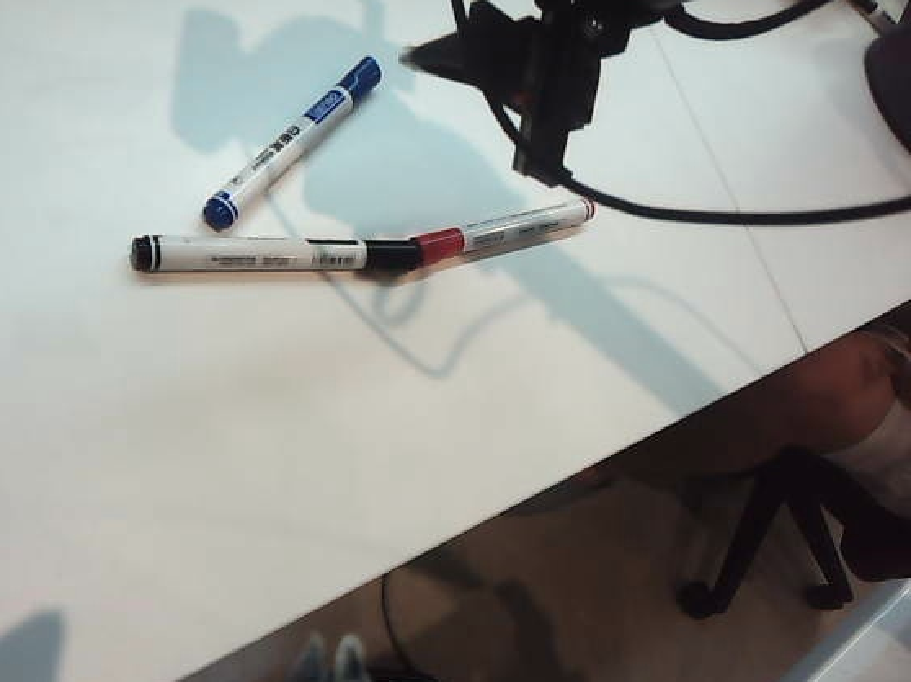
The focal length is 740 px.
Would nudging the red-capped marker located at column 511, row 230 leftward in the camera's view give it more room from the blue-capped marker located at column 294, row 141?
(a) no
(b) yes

(a) no

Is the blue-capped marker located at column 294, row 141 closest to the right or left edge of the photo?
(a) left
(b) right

(a) left

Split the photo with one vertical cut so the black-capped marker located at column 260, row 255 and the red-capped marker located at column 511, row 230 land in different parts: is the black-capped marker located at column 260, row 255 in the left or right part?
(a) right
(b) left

(b) left

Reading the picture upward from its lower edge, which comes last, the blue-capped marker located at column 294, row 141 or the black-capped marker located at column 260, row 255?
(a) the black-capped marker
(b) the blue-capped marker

(b) the blue-capped marker

